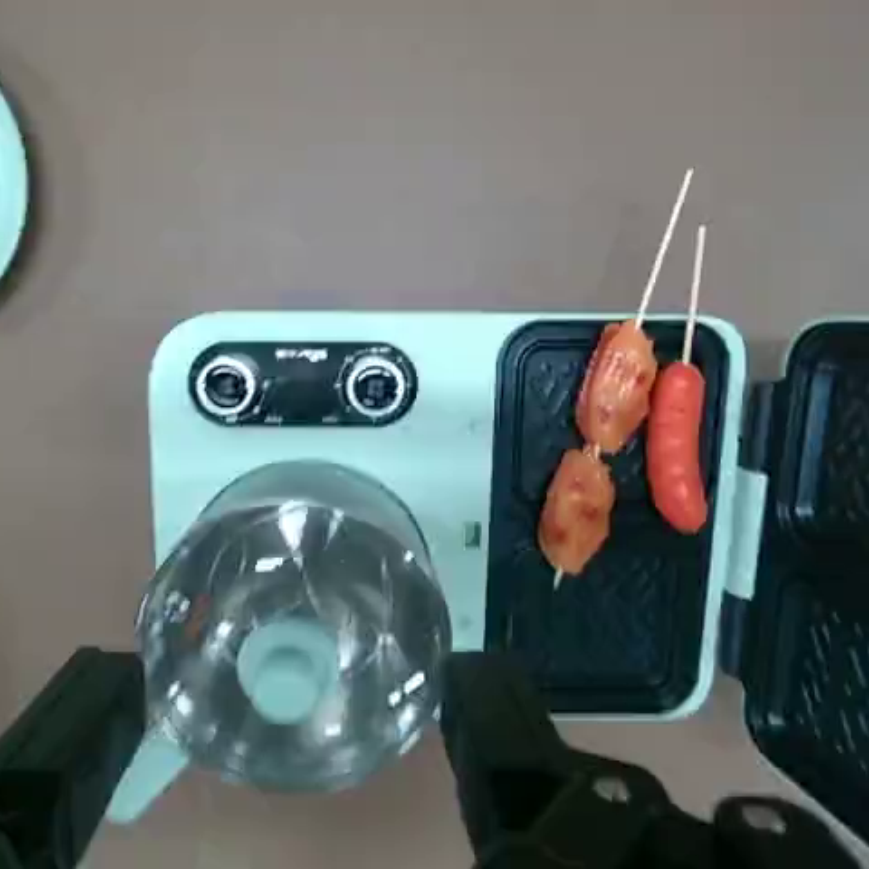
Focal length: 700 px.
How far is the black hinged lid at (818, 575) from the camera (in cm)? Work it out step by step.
Real size ≈ 25.3 cm
Opposite edges: (818, 324), (818, 801)
Size in the image = 801 - 324 = 477 px
Depth = focal length × real size / size in the image = 700 × 25.3 / 477 = 37.1 cm
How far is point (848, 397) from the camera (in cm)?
35.2
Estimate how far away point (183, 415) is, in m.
0.42
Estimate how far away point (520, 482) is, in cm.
42.4
